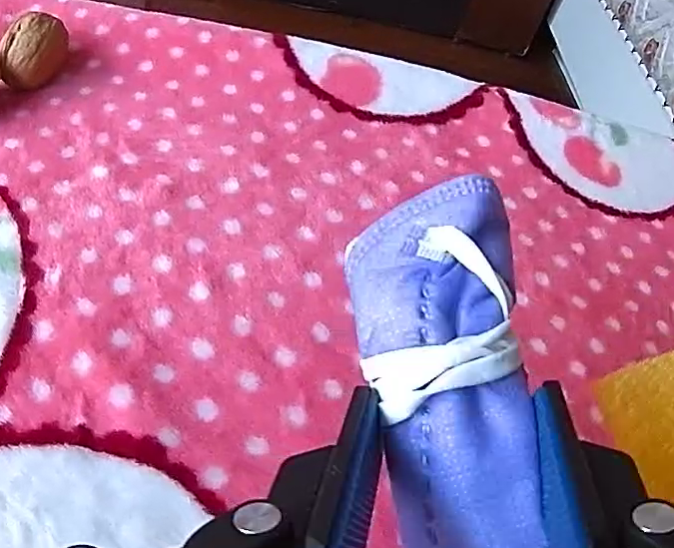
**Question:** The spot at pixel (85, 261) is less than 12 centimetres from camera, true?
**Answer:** No

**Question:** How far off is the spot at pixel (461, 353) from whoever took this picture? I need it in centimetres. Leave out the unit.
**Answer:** 11.6

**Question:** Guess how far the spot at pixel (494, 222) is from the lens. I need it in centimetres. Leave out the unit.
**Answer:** 13.3

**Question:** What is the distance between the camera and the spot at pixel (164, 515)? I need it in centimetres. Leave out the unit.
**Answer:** 16.4

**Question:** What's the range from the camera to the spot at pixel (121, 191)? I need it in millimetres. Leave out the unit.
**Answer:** 234

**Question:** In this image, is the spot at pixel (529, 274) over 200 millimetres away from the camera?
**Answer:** Yes

